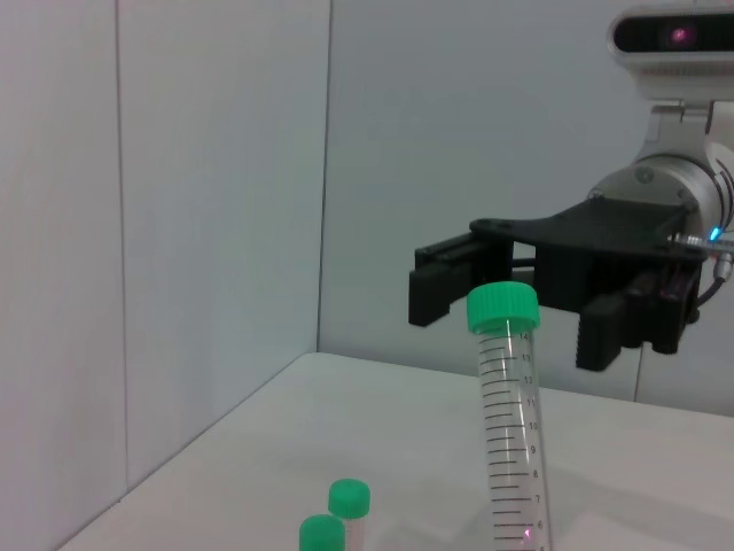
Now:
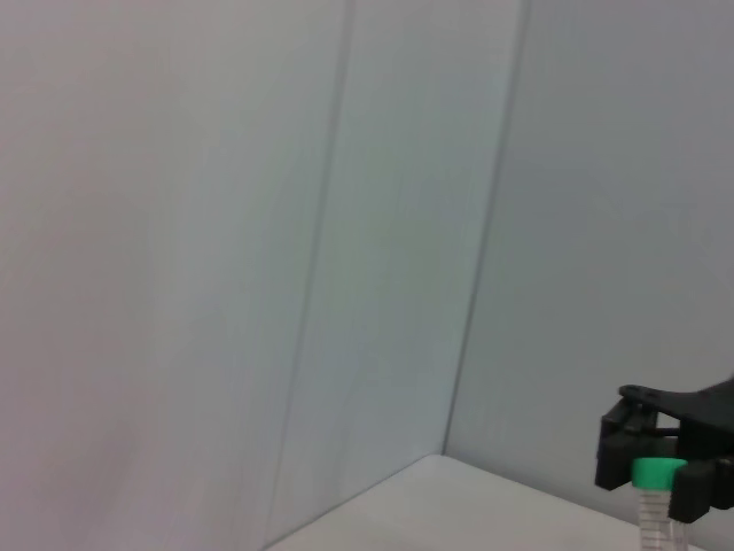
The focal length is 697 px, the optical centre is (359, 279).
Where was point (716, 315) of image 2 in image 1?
[562, 164]
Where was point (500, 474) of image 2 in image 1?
[377, 359]
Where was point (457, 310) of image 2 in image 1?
[308, 200]
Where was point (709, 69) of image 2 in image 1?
out of view
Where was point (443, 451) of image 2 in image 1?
[317, 348]
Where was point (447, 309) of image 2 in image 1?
[298, 200]
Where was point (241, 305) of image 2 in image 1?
[31, 225]
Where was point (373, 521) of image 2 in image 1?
[249, 434]
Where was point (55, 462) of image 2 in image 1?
out of view
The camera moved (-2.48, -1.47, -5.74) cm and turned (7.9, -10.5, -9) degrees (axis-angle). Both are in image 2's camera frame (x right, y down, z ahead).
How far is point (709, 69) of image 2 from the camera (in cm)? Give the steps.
In image 1: out of view, so can't triangulate
Depth by eye ≈ 78.3 cm
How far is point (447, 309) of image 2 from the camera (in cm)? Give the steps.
In image 1: (298, 200)
Lens distortion: small
Without the rotation = (298, 200) rotated by (-7.9, 10.5, 9) degrees = (431, 298)
Disparity in x = 431 - 447 = -16 px
Pixels from centre = 431 - 359 = 72 px
Depth = (focal length · move right - pixels from centre · move ahead) / disparity = (697 · (-2.48) - 72 · (-5.74)) / (-16) = (-1728.56 - (-413.28)) / (-16) = -1315.28 / (-16) = 82.2 cm
